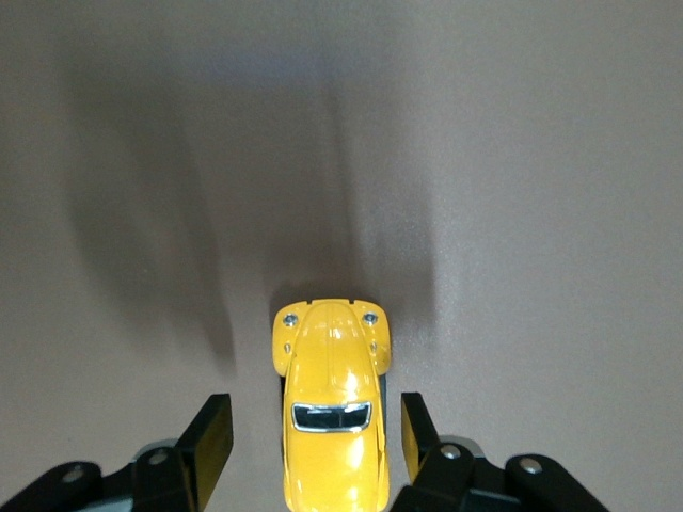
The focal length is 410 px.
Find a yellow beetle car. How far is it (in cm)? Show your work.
Location: (331, 341)
Opposite edges: (283, 405), (384, 405)
Apparent size = 384 - 283 = 101 px
Actual size: about 3.6 cm
Depth = focal length * actual size / apparent size = 410 * 3.6 / 101 = 14.6 cm
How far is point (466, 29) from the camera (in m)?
0.149
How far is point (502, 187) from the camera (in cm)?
15.9
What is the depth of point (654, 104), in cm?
15.3
